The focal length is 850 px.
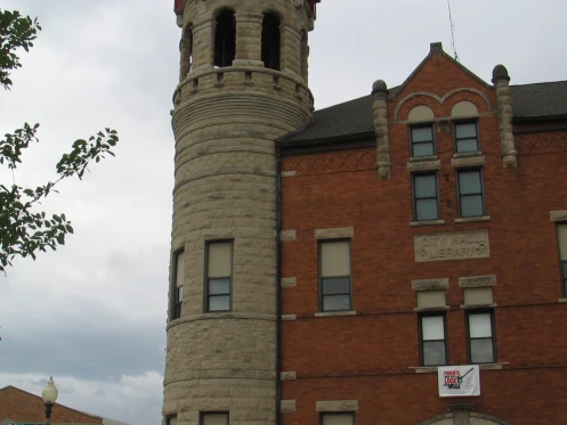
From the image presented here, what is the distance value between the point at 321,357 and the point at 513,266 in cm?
616

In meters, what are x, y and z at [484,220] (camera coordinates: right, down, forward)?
(5.89, 0.24, 25.16)

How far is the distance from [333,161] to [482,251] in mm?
5404

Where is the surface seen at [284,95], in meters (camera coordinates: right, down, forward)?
(0.03, -3.95, 28.59)

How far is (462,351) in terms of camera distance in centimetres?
2419

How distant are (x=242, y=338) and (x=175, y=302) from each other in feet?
10.1

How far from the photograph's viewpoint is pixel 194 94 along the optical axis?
28574 mm

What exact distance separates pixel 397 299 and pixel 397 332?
0.98 m

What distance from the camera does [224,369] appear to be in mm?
24828

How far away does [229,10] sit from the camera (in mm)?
29726

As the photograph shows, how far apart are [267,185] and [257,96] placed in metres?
3.13

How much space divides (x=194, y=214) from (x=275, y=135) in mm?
3745

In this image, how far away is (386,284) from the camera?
25.3 meters

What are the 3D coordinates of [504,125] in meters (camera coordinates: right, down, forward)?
(6.62, -2.59, 25.70)

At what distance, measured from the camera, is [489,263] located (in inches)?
975

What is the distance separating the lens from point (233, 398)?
2455cm

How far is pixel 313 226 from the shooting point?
86.6ft

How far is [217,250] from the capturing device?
26.6 metres
